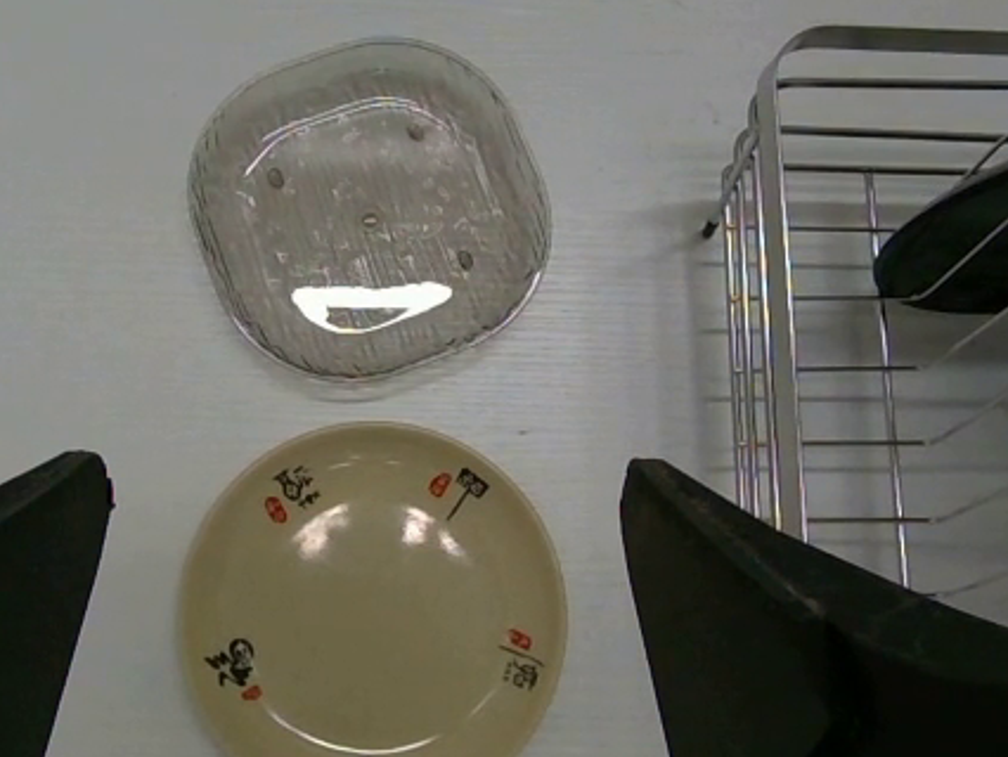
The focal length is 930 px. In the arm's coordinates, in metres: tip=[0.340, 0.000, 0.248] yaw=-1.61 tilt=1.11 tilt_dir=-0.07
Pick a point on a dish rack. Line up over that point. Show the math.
Dish rack: pixel (973, 457)
Spot straight below the gripper: (347, 540)
Offset right in the picture ~ 0.268 m
Offset up in the picture ~ 0.036 m
Picture right, in the arm's axes = (cos(yaw), sin(yaw)) = (cos(-1.61), sin(-1.61)) = (-0.039, -0.999)
Picture up, in the arm's axes = (-sin(yaw), cos(yaw)) = (0.999, -0.039)
Move = offset right * picture right + offset up * picture up = 0.268 * (-0.039, -0.999) + 0.036 * (0.999, -0.039) = (0.026, -0.269) m
Target = tip + move = (0.340, 0.000) + (0.026, -0.269) = (0.366, -0.269) m
Length of the move = sqrt(0.026**2 + (-0.269)**2) = 0.270 m
Lined up to begin with (within 0.02 m)? 0.270 >= 0.02, so no
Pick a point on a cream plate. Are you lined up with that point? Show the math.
Cream plate: pixel (375, 606)
Spot straight below the gripper: (347, 540)
Offset right in the picture ~ 0.011 m
Offset up in the picture ~ -0.027 m
Picture right, in the arm's axes = (cos(yaw), sin(yaw)) = (cos(-1.61), sin(-1.61)) = (-0.039, -0.999)
Picture up, in the arm's axes = (-sin(yaw), cos(yaw)) = (0.999, -0.039)
Move = offset right * picture right + offset up * picture up = 0.011 * (-0.039, -0.999) + (-0.027) * (0.999, -0.039) = (-0.027, -0.010) m
Target = tip + move = (0.340, 0.000) + (-0.027, -0.010) = (0.313, -0.010) m
Length of the move = sqrt((-0.027)**2 + (-0.010)**2) = 0.029 m
Lined up (within 0.02 m)? 0.029 >= 0.02, so no
